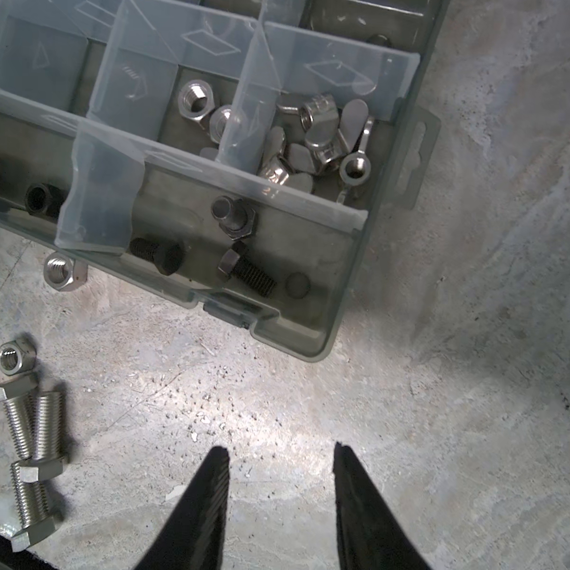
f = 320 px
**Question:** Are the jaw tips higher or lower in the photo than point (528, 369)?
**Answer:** Lower.

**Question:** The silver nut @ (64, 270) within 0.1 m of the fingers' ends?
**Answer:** No.

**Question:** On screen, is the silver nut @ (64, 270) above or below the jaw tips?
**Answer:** Above.

